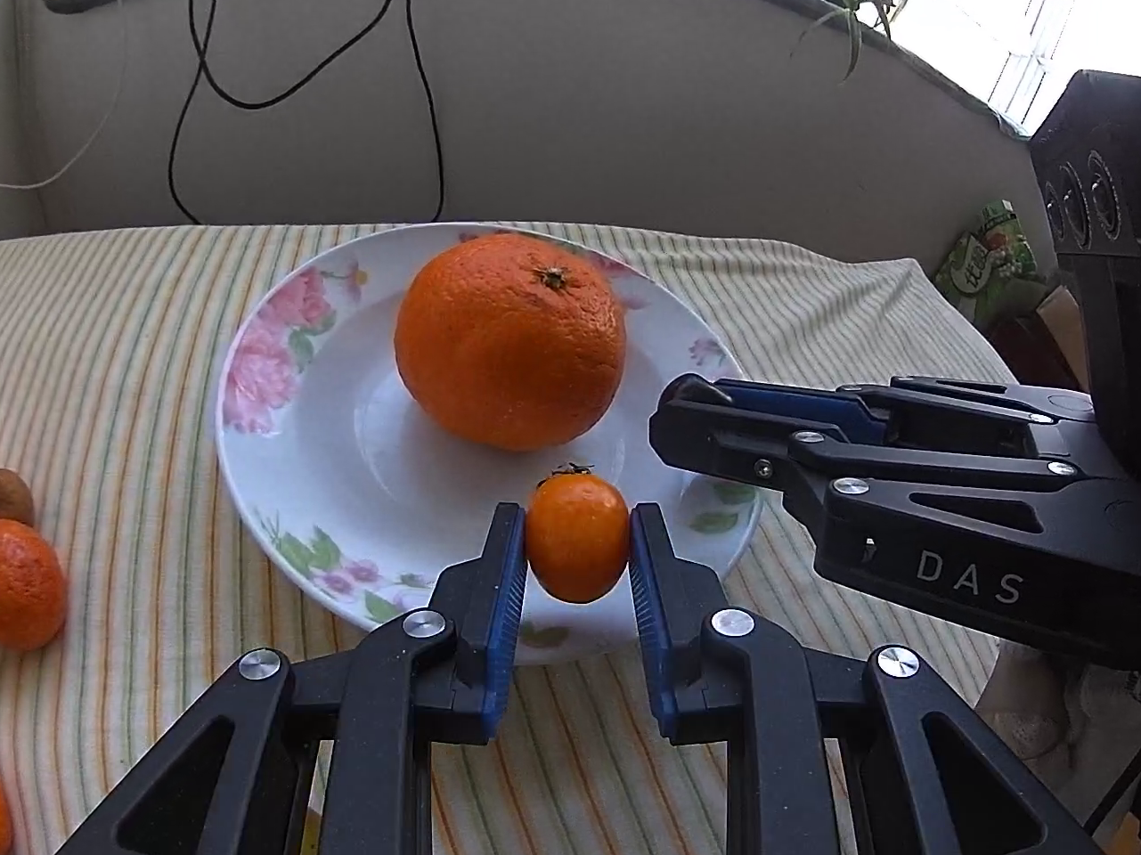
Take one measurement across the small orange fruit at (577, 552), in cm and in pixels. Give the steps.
Actual size: about 2.9 cm
Edge pixels: (577, 472), (577, 603)
Apparent size = 603 - 472 = 131 px
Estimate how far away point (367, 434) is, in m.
0.172
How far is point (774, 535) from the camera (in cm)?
19.1
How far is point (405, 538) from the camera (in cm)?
14.6
